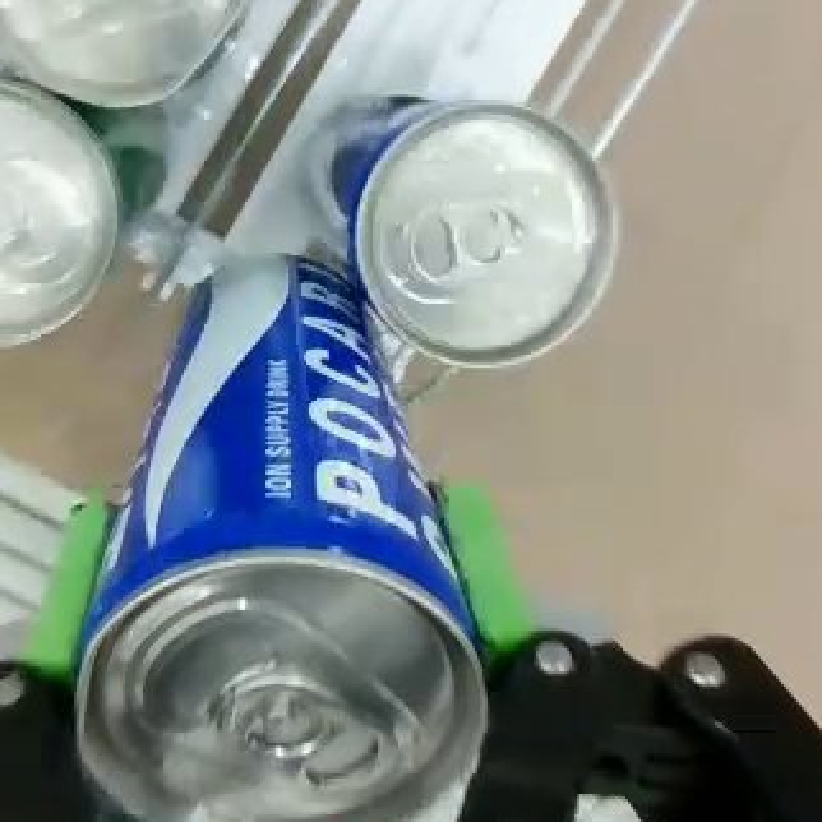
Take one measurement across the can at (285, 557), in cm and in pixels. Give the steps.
True size ≈ 4.5 cm
Edge pixels: (103, 557), (450, 557)
Size in the image = 450 - 103 = 347 px
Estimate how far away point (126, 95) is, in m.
0.162
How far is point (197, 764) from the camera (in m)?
0.108
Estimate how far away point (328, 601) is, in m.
0.103
